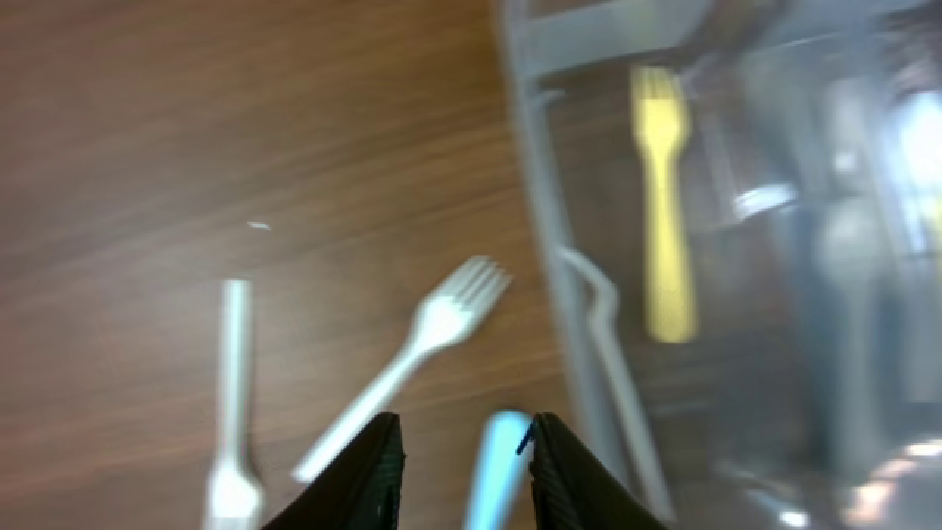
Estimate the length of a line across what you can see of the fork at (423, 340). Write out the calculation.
True size ≈ 17.2 cm
Opposite edges: (292, 472), (497, 267)
Size in pixels = sqrt((497 - 292)^2 + (472 - 267)^2) = 290 px
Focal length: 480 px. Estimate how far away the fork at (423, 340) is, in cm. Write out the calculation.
Distance = focal length * true size / size in pixels = 480 * 17.2 / 290 = 28.5 cm
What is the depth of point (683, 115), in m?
0.285
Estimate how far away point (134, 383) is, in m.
0.289
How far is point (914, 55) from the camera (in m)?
0.281
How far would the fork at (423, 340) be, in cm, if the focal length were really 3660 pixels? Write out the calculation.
Distance = focal length * true size / size in pixels = 3660 * 17.2 / 290 = 217.1 cm
